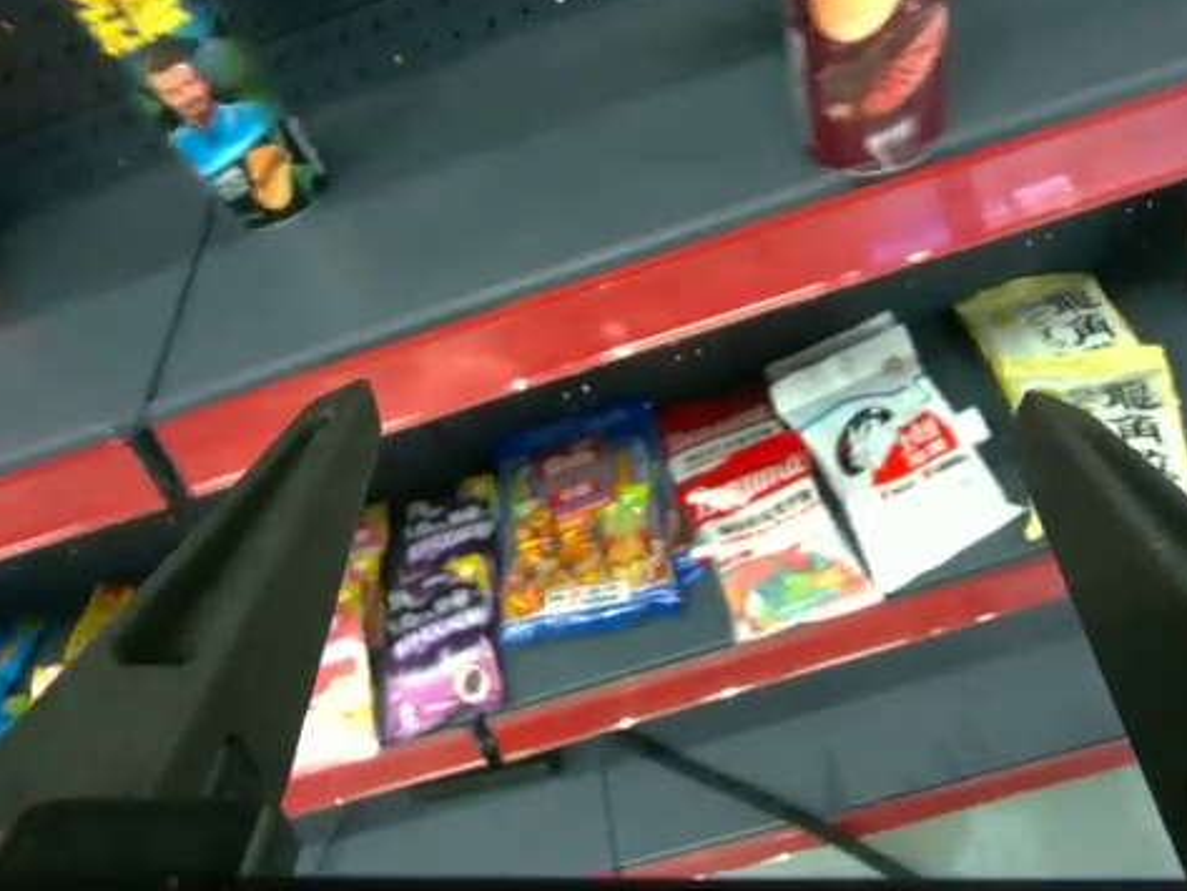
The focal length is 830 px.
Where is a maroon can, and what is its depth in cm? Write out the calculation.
Position in the image: (867, 28)
Edges: (796, 81), (939, 81)
Size in the image = 939 - 796 = 143 px
True size ≈ 6.0 cm
Distance from the camera = focal length · true size / size in the image = 830 · 6.0 / 143 = 34.8 cm
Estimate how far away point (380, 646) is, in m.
0.796
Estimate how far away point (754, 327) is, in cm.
84.2
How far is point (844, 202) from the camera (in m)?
0.374
